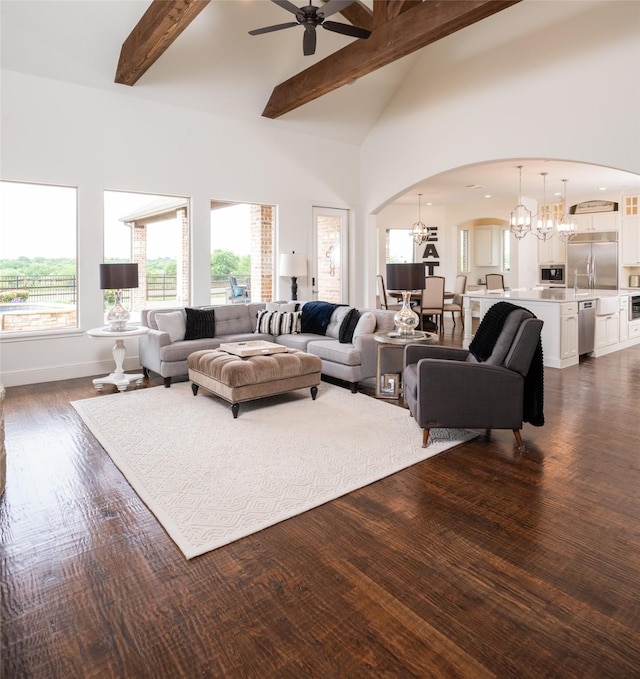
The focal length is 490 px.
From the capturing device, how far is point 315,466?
311 centimetres

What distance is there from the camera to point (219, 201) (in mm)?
6832

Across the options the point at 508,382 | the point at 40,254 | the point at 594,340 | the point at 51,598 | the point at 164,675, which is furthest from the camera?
the point at 594,340

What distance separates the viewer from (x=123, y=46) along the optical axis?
5289 millimetres

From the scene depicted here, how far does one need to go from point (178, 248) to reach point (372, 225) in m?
3.41

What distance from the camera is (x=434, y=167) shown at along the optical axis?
22.6 feet

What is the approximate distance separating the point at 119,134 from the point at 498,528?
5.81 meters

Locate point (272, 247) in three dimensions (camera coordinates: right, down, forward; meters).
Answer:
(-0.72, -1.39, 7.45)

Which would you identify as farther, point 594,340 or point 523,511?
point 594,340

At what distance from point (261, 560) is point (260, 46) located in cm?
596

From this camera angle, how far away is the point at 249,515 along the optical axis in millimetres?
2510

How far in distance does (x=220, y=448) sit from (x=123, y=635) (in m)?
1.75

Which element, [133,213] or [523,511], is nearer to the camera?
[523,511]

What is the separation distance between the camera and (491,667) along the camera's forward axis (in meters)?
1.55

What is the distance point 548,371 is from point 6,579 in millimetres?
5611

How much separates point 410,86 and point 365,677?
7.44 metres

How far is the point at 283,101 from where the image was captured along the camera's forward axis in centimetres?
660

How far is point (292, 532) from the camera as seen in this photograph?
7.77 ft

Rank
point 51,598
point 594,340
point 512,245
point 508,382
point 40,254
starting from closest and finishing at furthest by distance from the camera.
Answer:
1. point 51,598
2. point 508,382
3. point 40,254
4. point 594,340
5. point 512,245

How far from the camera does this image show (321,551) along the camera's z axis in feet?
7.25

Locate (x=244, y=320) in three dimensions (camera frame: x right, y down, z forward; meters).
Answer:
(-0.96, -0.24, 6.25)

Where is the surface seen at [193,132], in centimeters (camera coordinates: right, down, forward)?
(-165, -271, 643)

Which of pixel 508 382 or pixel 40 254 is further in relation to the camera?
pixel 40 254
